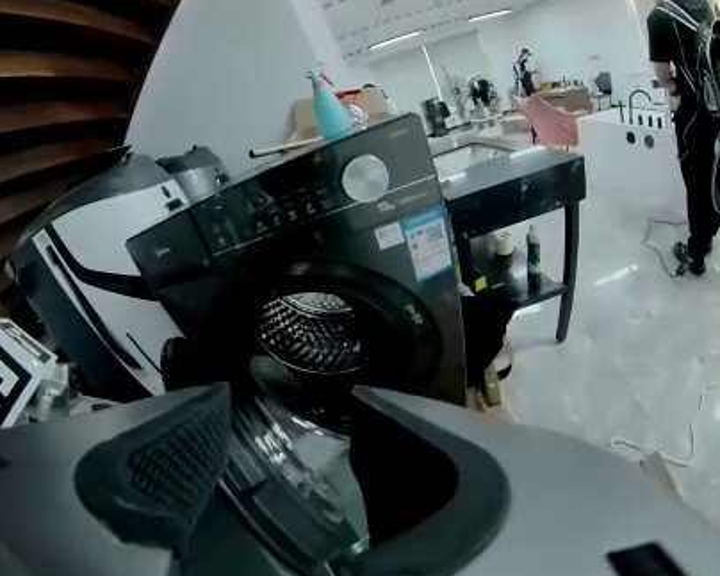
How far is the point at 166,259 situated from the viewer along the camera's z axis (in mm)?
416

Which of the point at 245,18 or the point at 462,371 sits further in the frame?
the point at 245,18

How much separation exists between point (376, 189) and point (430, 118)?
6401 millimetres

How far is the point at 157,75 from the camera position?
110.8 centimetres

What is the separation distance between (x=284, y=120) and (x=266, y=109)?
13.7 cm

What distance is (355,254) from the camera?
42.4cm

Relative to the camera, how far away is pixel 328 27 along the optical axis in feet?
5.851

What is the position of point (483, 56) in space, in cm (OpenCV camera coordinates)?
(309.2, -492.9, 474.6)

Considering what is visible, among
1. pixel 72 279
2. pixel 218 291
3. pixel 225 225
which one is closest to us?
pixel 225 225

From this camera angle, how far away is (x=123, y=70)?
36.54 inches

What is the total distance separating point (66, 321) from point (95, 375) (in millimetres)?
259

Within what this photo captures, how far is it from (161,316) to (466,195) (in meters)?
1.005

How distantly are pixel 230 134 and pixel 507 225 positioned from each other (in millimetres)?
1645

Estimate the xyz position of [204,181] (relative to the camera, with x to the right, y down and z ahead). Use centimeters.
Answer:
(-80.7, -56.6, 118.2)

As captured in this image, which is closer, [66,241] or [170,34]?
[66,241]

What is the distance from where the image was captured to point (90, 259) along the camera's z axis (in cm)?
52.1

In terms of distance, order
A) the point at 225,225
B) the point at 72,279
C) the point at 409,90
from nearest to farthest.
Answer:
the point at 225,225
the point at 72,279
the point at 409,90

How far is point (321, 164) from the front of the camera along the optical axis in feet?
1.153

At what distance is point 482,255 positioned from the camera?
1.389m

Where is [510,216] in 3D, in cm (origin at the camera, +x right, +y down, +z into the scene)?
(48.8, -21.3, 83.1)

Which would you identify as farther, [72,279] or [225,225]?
[72,279]

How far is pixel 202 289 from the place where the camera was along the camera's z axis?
1.486 ft

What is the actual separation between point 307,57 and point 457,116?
211.65 inches
